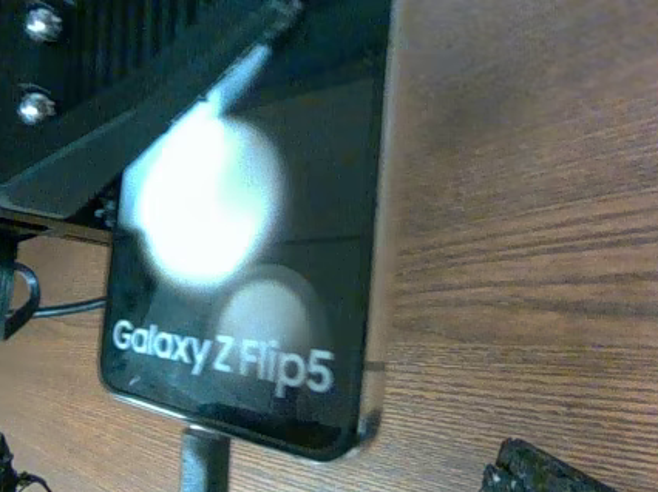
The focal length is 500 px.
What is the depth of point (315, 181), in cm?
8.9
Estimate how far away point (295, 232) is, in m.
0.09
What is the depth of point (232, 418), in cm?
9.3
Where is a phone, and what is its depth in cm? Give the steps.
Position in the image: (246, 321)
Endpoints: (237, 437), (267, 46)
Apparent size = √((267 − 237)² + (437 − 46)²) = 392 px
Real size ≈ 7.7 cm
Depth = focal length × real size ÷ apparent size = 500 × 7.7 ÷ 392 = 9.8 cm
